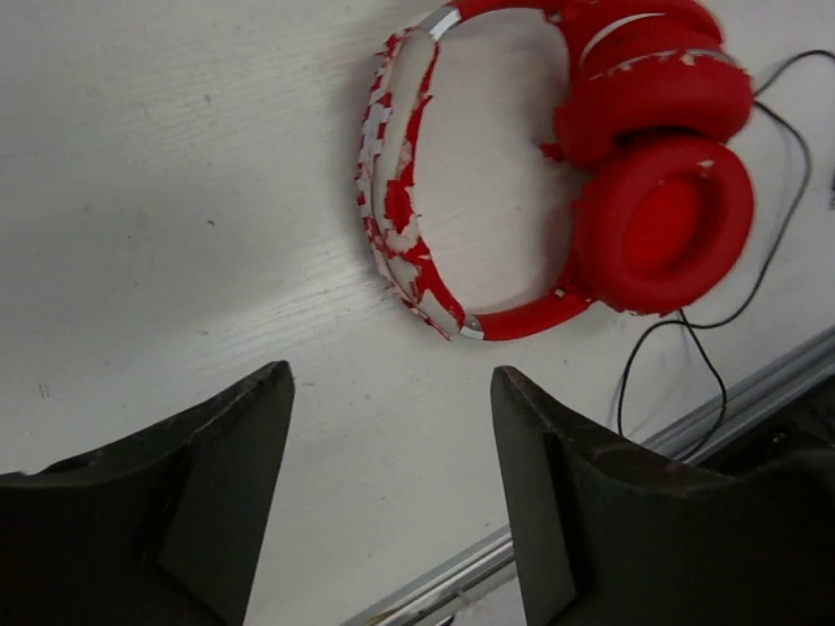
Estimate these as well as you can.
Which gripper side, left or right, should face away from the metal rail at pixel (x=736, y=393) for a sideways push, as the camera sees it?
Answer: Left.
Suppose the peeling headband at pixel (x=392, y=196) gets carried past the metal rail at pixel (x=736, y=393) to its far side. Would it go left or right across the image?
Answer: Right.
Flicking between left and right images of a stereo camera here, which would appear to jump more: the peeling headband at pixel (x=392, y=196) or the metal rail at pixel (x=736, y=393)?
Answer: The peeling headband.
